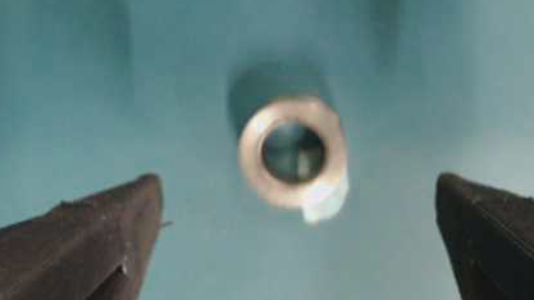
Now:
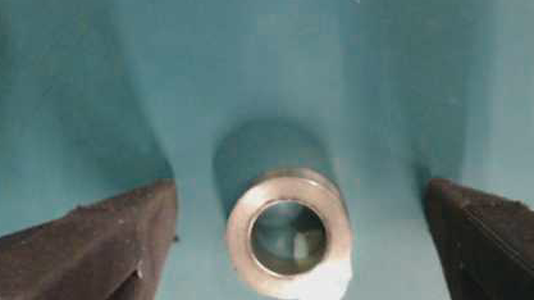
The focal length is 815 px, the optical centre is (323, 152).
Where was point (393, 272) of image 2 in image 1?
[384, 185]
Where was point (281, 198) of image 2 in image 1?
[286, 118]
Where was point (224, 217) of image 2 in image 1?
[237, 136]
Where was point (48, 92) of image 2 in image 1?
[84, 27]
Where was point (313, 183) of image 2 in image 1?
[314, 108]
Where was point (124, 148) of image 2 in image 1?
[150, 75]
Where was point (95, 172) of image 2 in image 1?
[125, 96]
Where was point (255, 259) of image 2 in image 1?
[264, 171]
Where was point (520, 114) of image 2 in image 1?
[495, 47]
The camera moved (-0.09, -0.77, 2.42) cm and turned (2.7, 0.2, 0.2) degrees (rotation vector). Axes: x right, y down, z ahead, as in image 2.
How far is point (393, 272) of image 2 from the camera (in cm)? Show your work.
Match in image 1: (384, 185)
Lens distortion: small
Without the rotation = (384, 185) rotated by (-2.7, -0.2, -0.2) degrees = (382, 223)
Shift in y = 223 − 272 = -49 px
Pixels from centre = 223 − 152 = 71 px
Depth = (focal length × move down − pixels from centre × move ahead) / shift = (815 × (-0.77) − 71 × 2.42) / (-49) = (-627.55 − 171.82) / (-49) = -799.37 / (-49) = 16.3 cm
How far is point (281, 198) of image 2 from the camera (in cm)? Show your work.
Match in image 1: (286, 118)
Lens distortion: small
Without the rotation = (286, 118) rotated by (-2.7, -0.2, -0.2) degrees = (283, 157)
Shift in y = 157 − 198 = -41 px
Pixels from centre = 157 − 152 = 5 px
Depth = (focal length × move down − pixels from centre × move ahead) / shift = (815 × (-0.77) − 5 × 2.42) / (-41) = (-627.55 − 12.1) / (-41) = -639.65 / (-41) = 15.6 cm
